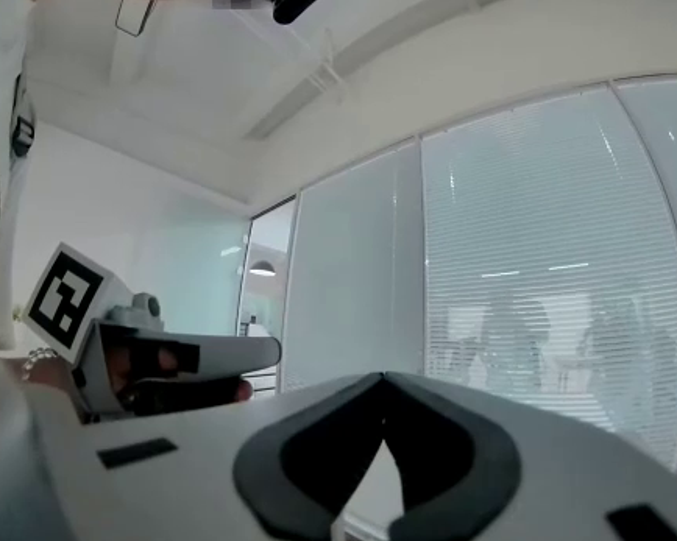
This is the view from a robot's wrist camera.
please estimate depth for the point at [301, 97] Approx. 2.3 m.
Range to the point at [460, 50]? Approx. 1.1 m.
Depth of the point at [248, 178] from the viewer? Approx. 2.9 m.
Can you tell me whether the point at [187, 170] or the point at [454, 166] is closer to the camera? The point at [454, 166].
Can you tell if the point at [258, 287] is more than 5 m away from the camera? No.
From where this photo was taken, how far away is the point at [308, 137]? Approx. 2.2 m.
Not the pixel distance, the real one: how far is the point at [301, 97] from the point at [248, 178]? Approx. 1.2 m.
